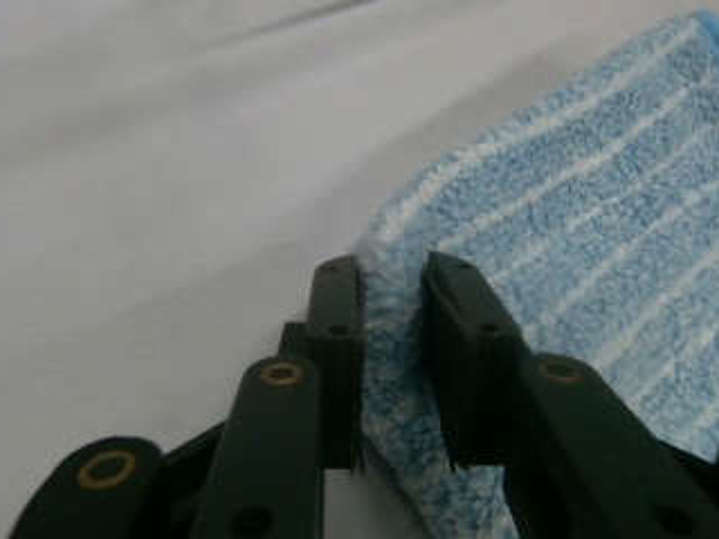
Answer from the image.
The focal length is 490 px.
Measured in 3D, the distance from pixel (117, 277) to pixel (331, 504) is three inches.
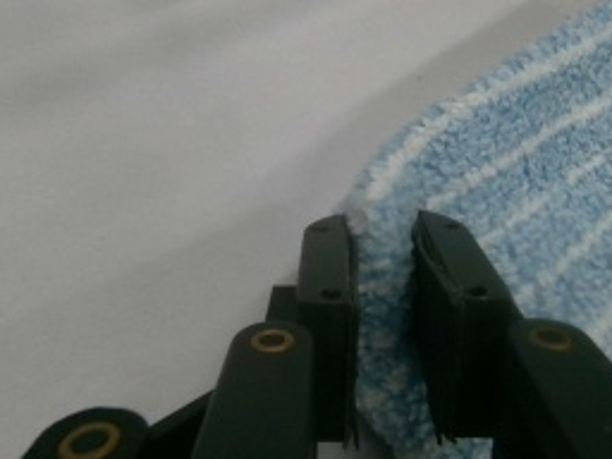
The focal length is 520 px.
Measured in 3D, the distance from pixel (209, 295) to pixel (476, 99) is three inches.
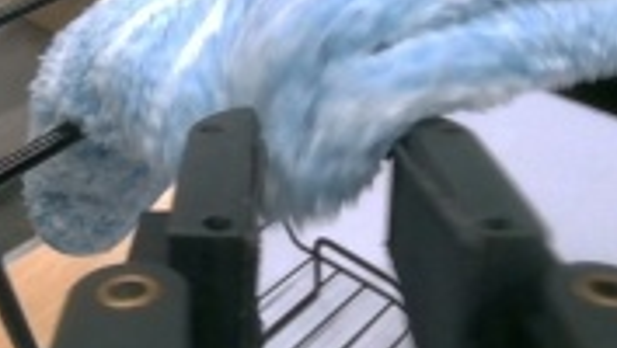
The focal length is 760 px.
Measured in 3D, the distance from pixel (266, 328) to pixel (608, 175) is ten inches.
